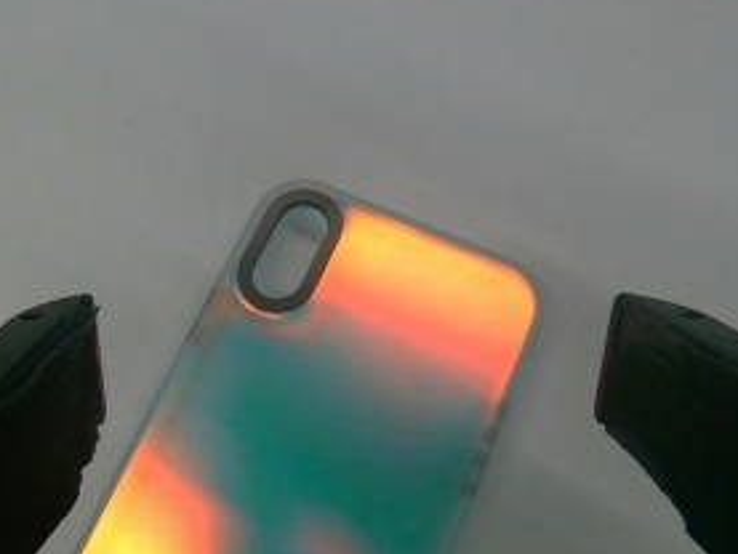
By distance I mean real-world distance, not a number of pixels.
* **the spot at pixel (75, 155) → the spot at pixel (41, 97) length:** 24 millimetres
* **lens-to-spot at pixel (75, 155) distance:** 160 millimetres
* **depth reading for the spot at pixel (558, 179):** 162 millimetres
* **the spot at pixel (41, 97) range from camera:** 164 millimetres
